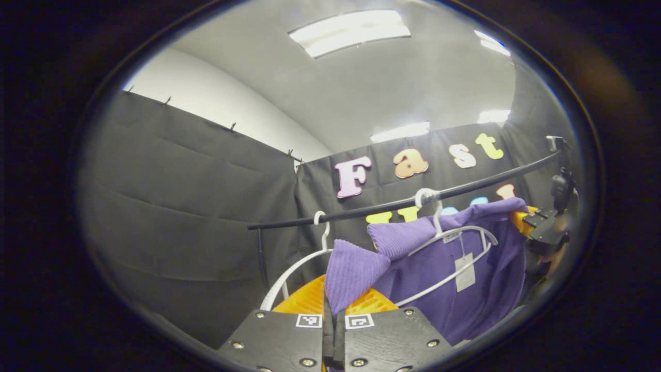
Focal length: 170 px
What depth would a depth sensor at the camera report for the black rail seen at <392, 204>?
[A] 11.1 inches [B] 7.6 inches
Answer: [A]
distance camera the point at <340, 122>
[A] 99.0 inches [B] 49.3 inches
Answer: [A]
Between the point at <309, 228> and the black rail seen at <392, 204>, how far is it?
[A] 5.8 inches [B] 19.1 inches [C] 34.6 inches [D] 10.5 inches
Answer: [C]
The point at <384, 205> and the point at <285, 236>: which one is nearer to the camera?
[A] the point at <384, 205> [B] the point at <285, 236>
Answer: [A]
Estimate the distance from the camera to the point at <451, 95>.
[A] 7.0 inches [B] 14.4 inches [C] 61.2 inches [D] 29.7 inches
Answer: [C]
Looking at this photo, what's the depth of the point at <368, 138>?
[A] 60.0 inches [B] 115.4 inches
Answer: [B]
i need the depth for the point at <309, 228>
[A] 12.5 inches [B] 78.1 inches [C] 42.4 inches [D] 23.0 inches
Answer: [C]
